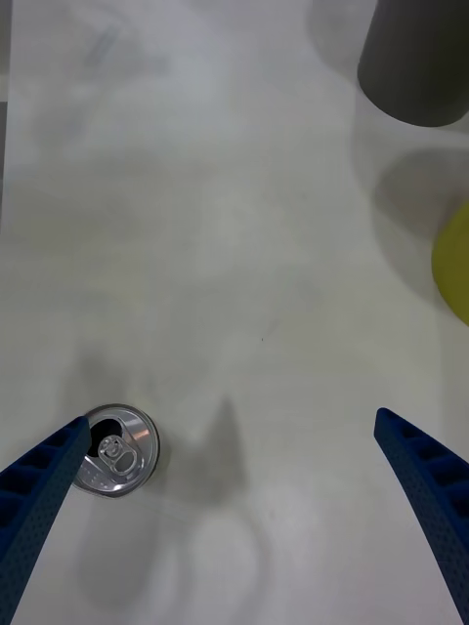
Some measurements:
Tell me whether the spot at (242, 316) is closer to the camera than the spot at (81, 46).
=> yep
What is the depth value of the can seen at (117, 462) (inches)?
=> 8.3 inches
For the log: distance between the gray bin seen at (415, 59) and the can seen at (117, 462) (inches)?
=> 18.9 inches
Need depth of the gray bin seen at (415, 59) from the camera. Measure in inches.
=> 15.9 inches
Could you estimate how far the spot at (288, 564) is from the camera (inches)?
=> 11.3 inches
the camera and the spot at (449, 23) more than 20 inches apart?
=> nope
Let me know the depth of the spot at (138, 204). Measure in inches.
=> 15.3 inches
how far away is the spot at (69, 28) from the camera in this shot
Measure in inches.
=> 18.3 inches
